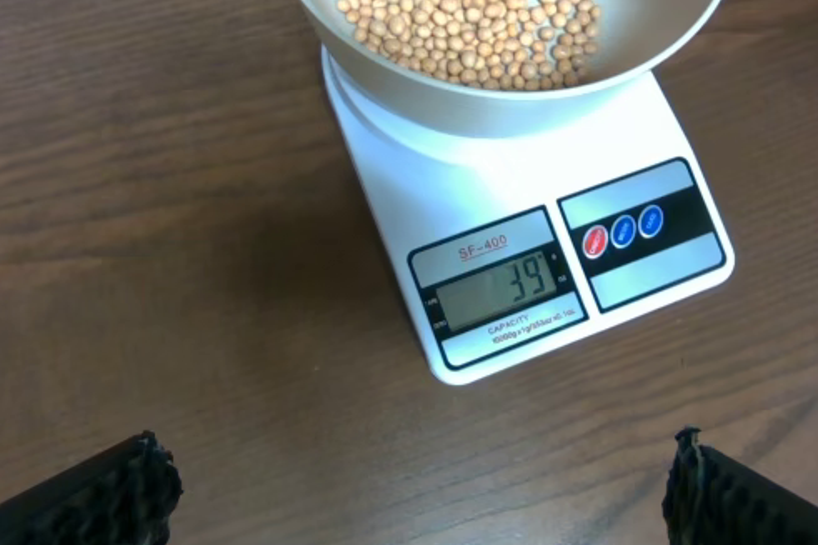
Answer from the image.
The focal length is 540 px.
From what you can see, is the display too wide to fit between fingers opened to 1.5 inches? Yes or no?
no
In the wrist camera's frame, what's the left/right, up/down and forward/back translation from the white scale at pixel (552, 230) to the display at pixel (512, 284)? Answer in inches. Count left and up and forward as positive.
+0.7, -0.9, -0.2
